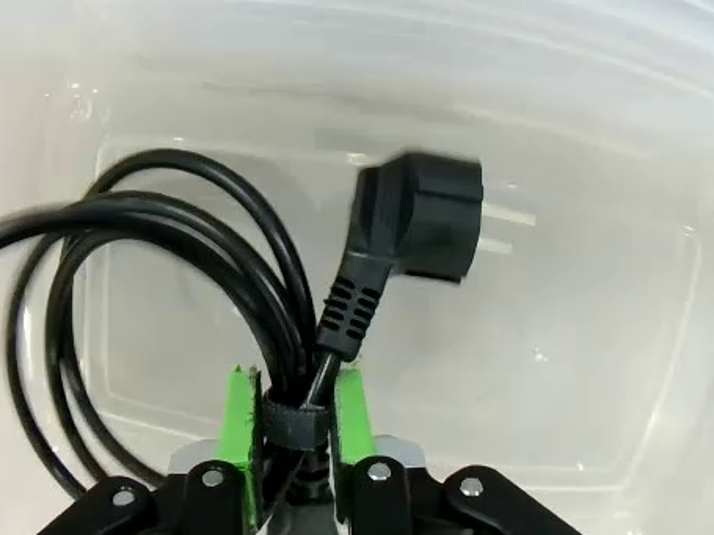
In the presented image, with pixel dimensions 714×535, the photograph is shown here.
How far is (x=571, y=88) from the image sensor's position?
15.4cm

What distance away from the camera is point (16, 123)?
0.173 m

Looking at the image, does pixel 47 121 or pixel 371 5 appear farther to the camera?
pixel 47 121

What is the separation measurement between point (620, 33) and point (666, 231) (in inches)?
4.76

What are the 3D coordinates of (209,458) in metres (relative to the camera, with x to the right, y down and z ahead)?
(-0.031, 0.041, 0.113)

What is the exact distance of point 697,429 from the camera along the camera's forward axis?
0.213 meters

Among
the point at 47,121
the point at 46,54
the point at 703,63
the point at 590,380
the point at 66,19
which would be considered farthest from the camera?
the point at 590,380

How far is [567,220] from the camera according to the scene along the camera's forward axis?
0.666ft

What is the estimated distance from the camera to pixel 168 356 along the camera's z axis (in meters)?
0.219

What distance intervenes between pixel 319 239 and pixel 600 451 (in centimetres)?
15.2

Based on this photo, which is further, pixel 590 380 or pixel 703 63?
pixel 590 380

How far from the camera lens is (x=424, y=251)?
0.548 feet

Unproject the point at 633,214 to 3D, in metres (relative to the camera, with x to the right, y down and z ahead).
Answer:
(0.107, -0.020, 0.201)

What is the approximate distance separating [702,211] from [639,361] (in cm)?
6.6

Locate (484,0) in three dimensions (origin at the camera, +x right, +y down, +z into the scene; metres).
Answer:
(0.027, -0.054, 0.106)

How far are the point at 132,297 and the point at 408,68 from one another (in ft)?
0.447

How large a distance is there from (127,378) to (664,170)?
0.227 metres

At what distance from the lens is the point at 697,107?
0.137 m

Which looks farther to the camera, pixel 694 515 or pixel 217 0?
pixel 694 515

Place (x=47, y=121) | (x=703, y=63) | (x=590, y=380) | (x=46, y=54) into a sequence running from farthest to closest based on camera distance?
1. (x=590, y=380)
2. (x=47, y=121)
3. (x=46, y=54)
4. (x=703, y=63)

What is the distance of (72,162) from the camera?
19.5 centimetres

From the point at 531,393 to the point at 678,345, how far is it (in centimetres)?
6.9

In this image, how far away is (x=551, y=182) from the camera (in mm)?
198
